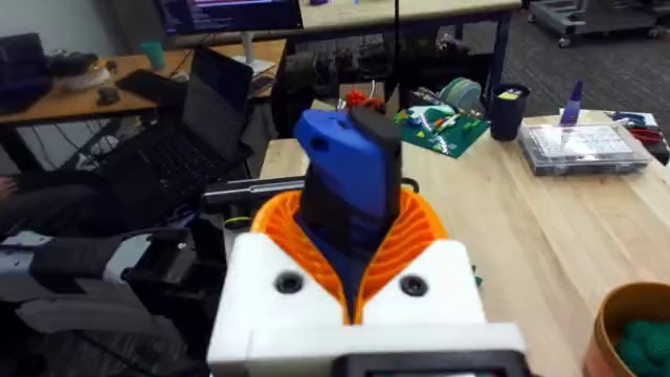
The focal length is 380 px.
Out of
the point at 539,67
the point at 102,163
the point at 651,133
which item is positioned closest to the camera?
the point at 102,163

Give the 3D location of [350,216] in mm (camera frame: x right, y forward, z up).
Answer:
(5, 166, -14)

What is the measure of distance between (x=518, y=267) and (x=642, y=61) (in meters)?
3.505

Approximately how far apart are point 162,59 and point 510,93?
148.7 cm

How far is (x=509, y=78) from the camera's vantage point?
3.094 meters

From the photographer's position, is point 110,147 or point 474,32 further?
point 474,32

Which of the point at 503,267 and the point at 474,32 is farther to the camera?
the point at 474,32

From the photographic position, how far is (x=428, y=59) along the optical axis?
2328 millimetres

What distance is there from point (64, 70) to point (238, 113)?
4.056 ft

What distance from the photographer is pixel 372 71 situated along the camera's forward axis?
2.782 metres

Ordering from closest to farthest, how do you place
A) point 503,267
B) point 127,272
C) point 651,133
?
point 127,272, point 503,267, point 651,133

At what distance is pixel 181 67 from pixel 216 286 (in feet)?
4.903

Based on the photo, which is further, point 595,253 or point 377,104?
point 377,104

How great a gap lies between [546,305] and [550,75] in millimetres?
3077

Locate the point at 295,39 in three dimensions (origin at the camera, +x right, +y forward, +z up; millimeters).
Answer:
(-239, 2098, 788)

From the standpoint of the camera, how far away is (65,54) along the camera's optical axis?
1.579m

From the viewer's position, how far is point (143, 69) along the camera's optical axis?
5.438 ft

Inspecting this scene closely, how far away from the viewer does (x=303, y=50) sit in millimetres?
3014

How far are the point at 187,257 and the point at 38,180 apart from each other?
5.029 ft

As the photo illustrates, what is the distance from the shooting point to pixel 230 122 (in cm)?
82.1

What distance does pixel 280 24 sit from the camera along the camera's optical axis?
1.379 m

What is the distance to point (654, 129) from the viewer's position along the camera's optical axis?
117.3 cm

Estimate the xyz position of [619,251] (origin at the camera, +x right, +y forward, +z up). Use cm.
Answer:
(41.8, 57.0, -10.3)
